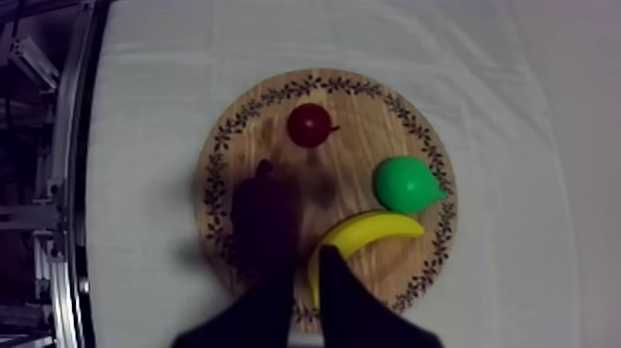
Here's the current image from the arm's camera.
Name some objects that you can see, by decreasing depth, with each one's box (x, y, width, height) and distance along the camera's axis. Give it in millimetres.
round wooden board: [196, 68, 261, 264], 401 mm
purple grape bunch: [231, 159, 68, 125], 373 mm
red cherry: [286, 104, 51, 44], 369 mm
yellow banana: [307, 211, 116, 97], 356 mm

